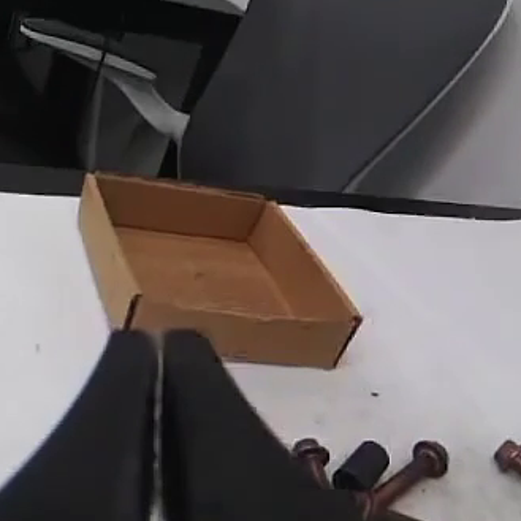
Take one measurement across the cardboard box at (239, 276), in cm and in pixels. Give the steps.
Actual size ≈ 16.7 cm
Opposite edges: (87, 253), (342, 292)
Size in the image = √((342 − 87)² + (292 − 253)²) = 258 px
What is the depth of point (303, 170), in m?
1.10
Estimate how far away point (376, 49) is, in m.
1.07
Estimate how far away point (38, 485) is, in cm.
7.4
